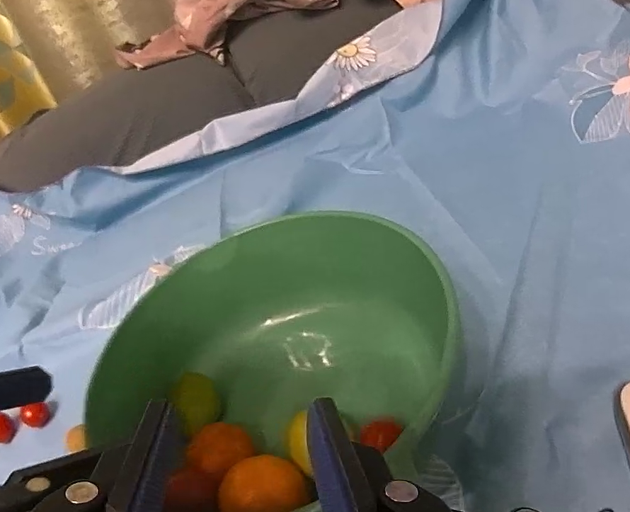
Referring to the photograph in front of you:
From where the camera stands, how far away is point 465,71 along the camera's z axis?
0.53 meters

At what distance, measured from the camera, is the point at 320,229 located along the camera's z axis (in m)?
0.28

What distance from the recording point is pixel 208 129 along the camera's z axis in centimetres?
60.7

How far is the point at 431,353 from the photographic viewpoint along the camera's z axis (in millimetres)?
240

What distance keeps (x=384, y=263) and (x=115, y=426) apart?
0.18 m

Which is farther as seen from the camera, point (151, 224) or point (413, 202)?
point (151, 224)

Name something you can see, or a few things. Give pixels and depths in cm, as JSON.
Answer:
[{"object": "bowl", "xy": [389, 241], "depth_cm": 25.0}]

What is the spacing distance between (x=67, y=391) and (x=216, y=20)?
0.54 m

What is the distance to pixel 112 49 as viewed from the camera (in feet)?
3.03

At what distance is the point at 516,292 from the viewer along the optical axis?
280 millimetres

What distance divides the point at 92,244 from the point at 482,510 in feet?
1.94

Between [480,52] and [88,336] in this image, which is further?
[480,52]

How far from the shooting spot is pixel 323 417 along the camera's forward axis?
106mm

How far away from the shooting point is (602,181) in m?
0.35

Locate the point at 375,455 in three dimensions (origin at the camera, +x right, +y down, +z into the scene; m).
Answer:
(0.015, 0.046, 0.093)

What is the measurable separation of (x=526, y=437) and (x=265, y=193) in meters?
0.38

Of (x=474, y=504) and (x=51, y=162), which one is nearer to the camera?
(x=474, y=504)

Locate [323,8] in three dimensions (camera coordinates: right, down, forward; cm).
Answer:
(2.6, -37.8, 59.3)
